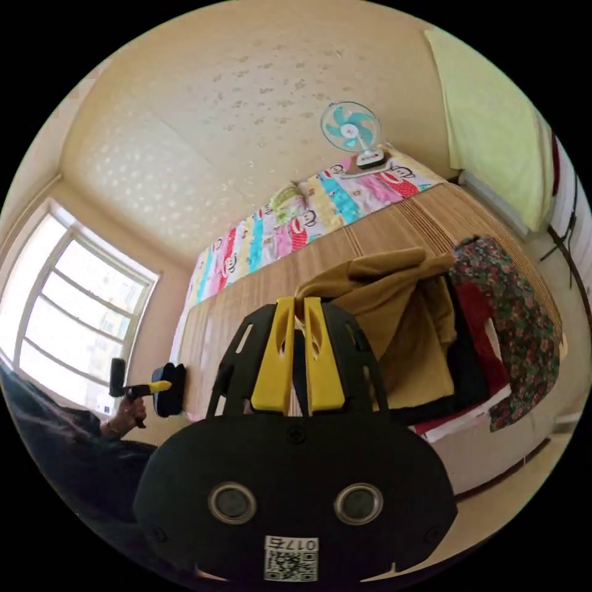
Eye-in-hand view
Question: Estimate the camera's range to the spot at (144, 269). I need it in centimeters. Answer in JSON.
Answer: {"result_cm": 157.5}

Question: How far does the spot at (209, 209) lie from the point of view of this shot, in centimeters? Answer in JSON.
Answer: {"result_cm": 125.7}

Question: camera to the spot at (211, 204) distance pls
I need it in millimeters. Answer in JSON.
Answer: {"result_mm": 1212}

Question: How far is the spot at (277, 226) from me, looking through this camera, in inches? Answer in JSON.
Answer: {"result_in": 40.0}

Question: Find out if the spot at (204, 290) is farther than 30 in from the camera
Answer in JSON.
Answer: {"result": true}

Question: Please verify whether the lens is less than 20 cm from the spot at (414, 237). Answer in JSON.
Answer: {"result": false}

